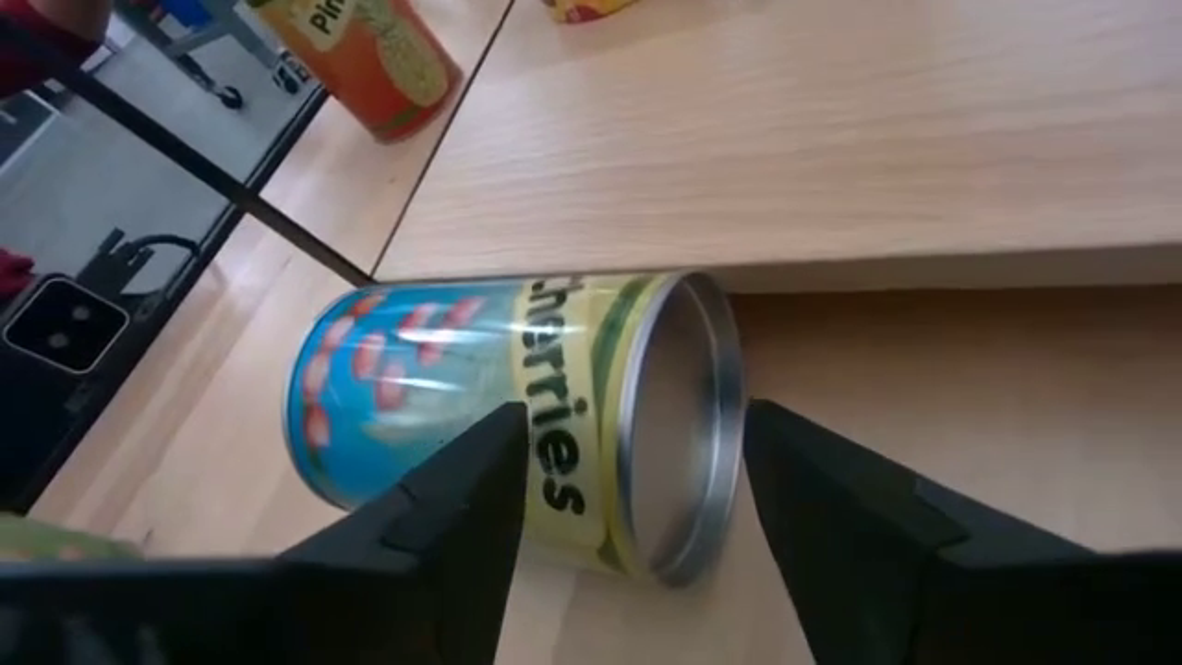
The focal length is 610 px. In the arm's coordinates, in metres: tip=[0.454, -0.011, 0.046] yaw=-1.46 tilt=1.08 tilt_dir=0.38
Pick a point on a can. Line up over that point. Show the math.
Can: pixel (610, 350)
Going straight down, the gripper lands at: (650, 436)
Offset right in the image ≈ -0.001 m
Offset up in the image ≈ 0.009 m
Image right, in the arm's axes = (cos(yaw), sin(yaw)) = (cos(-1.46), sin(-1.46)) = (0.111, -0.994)
Image up, in the arm's axes = (-sin(yaw), cos(yaw)) = (0.994, 0.111)
Move = offset right * image right + offset up * image up = -0.001 * (0.111, -0.994) + 0.009 * (0.994, 0.111) = (0.009, 0.002) m
New position = tip + move = (0.454, -0.011) + (0.009, 0.002) = (0.463, -0.009) m
Length of the move = sqrt(0.009^2 + 0.002^2) = 0.009 m
Lined up before moving (within 0.02 m)? 0.009 < 0.02, so yes
